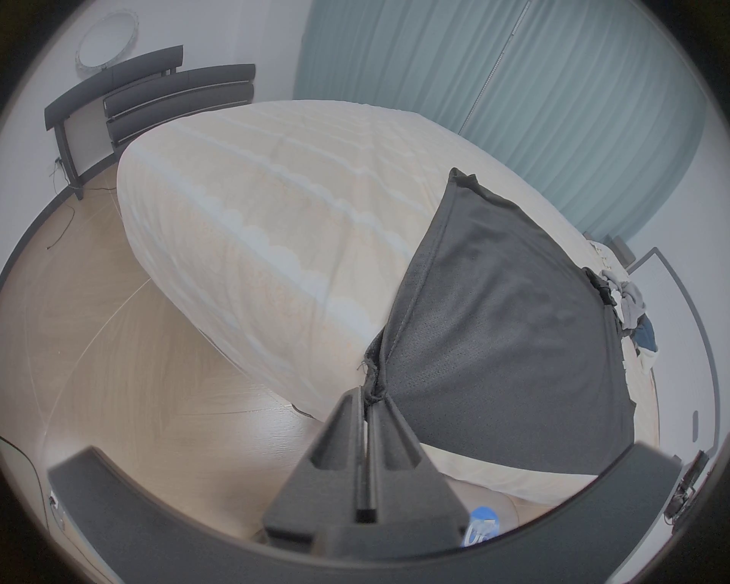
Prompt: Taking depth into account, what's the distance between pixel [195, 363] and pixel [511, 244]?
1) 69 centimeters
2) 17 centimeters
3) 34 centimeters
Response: 1

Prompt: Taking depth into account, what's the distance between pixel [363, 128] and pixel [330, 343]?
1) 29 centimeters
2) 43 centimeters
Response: 2

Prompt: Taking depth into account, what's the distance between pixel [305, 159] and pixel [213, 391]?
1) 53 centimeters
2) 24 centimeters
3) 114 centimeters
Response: 1

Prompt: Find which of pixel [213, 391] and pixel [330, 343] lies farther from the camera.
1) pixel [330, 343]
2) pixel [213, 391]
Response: 2

